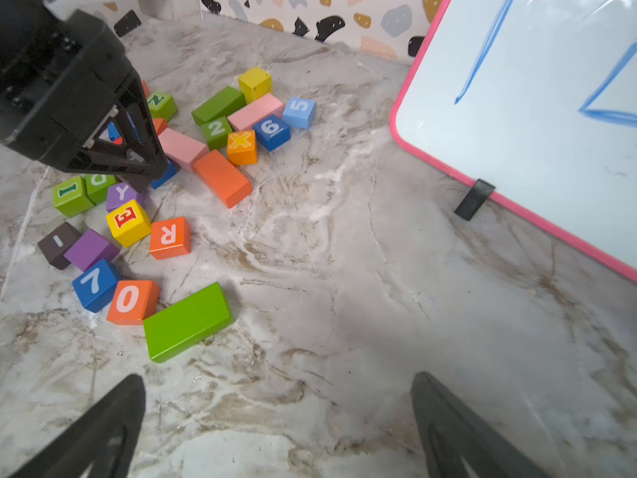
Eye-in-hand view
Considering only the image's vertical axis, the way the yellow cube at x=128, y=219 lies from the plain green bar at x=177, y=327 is up.
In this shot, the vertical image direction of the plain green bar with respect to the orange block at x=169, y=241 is down.
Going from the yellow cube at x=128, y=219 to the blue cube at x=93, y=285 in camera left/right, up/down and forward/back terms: 1.4 cm left, 5.1 cm down and 2.6 cm back.
